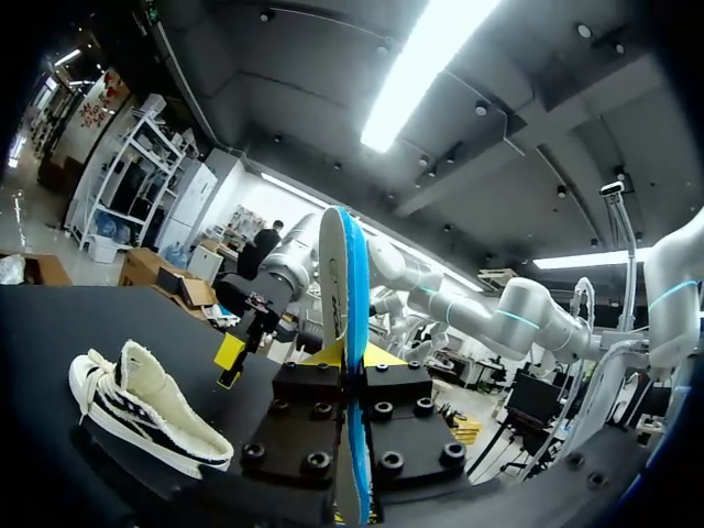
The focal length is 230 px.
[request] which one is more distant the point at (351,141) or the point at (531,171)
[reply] the point at (351,141)
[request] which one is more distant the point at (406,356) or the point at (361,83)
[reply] the point at (361,83)
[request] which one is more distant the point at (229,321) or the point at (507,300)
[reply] the point at (229,321)
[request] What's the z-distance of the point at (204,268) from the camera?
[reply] around 3.30 metres
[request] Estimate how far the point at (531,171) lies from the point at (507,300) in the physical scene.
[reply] around 3.02 metres
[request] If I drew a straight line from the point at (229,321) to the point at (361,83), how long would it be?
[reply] around 2.90 metres
